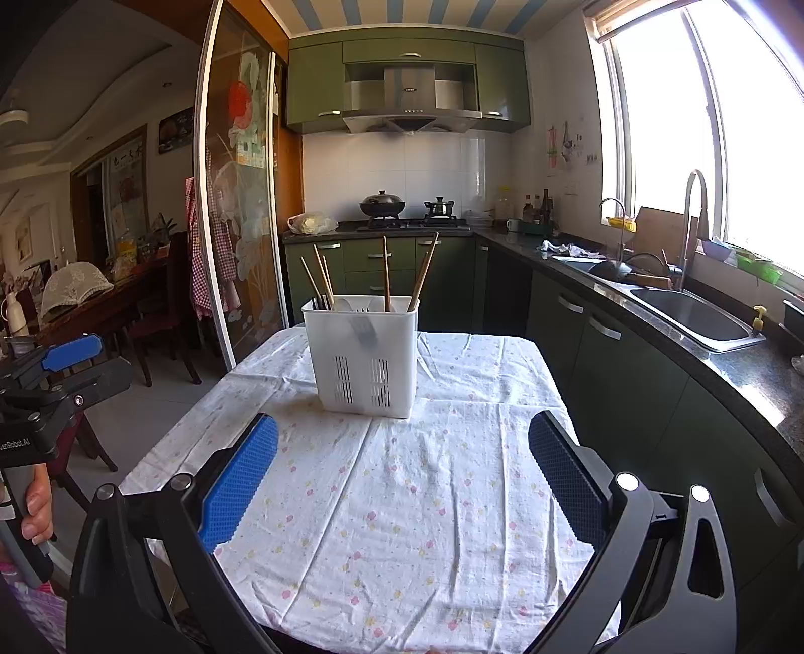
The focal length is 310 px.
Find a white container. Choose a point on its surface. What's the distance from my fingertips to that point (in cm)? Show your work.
Where the fingertips would meet: at (402, 417), depth ≈ 12.9 cm
White container: at (361, 350), depth ≈ 38.6 cm
Ahead = object depth − fingertip depth = 38.6 − 12.9 = 25.7 cm
Right of the fingertips ≈ -4.9 cm
Down from the fingertips ≈ -1.3 cm
Total distance = √(ahead² + right² + down²) = √(25.7² + (-4.9)² + (-1.3)²) = 26.2 cm
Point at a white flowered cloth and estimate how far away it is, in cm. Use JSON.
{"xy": [422, 532], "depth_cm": 25.8}
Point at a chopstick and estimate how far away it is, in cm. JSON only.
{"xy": [386, 301], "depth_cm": 40.1}
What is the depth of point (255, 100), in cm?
126.5
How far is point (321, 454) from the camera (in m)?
0.361
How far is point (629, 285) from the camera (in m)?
0.748
